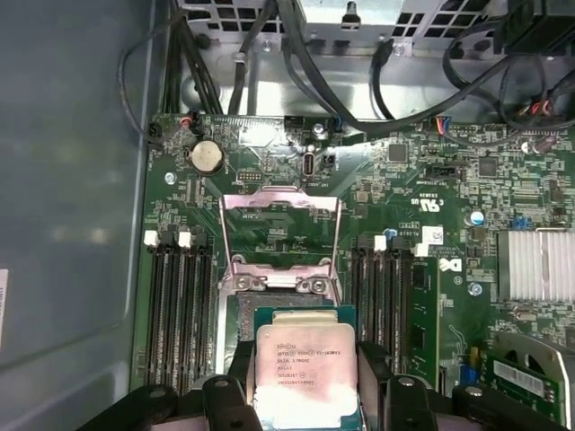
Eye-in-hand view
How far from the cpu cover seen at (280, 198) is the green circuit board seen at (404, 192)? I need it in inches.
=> Approximately 3.1in
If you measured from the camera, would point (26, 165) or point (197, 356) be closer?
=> Point (26, 165)
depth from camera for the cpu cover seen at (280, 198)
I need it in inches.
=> Approximately 9.0in
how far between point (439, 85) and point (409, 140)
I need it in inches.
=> Approximately 2.1in
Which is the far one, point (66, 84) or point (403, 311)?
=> Point (403, 311)
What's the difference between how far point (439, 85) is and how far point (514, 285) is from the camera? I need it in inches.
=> Approximately 1.4in
